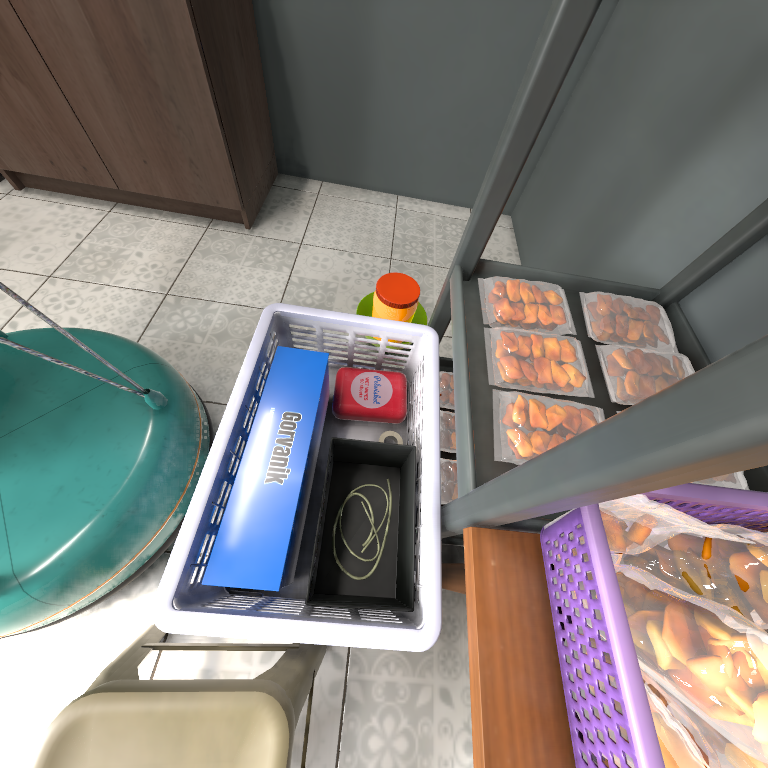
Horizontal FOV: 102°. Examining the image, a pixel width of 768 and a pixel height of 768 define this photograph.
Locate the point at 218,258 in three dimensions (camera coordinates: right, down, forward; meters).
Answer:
(-0.556, -0.422, 1.041)

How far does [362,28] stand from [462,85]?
0.36 metres

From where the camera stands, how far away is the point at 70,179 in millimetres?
1007

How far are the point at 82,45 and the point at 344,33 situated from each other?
2.297 ft

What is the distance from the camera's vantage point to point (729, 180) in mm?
525

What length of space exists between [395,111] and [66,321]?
125.5cm

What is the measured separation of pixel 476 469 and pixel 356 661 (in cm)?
47.9

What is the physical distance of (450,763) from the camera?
1.735 feet

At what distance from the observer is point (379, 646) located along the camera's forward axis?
1.102 feet

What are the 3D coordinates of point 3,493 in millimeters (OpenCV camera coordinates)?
(-575, 166, 468)

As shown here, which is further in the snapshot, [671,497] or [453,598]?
[453,598]

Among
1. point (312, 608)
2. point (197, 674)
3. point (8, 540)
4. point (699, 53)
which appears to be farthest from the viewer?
point (699, 53)

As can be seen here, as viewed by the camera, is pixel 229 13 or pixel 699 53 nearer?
pixel 699 53

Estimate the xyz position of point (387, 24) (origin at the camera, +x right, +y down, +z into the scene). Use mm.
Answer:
(11, -1097, 945)

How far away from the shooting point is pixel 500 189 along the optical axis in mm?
432

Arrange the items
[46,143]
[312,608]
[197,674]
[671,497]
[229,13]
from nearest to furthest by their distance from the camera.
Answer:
[671,497]
[312,608]
[197,674]
[229,13]
[46,143]

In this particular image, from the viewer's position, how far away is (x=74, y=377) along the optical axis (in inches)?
22.47

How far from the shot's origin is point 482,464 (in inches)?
15.72

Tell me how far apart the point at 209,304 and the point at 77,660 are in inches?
32.49

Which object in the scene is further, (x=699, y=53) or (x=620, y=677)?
(x=699, y=53)

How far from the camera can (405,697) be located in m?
0.56

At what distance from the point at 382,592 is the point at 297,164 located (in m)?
1.53

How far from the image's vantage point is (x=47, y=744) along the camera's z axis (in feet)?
1.08
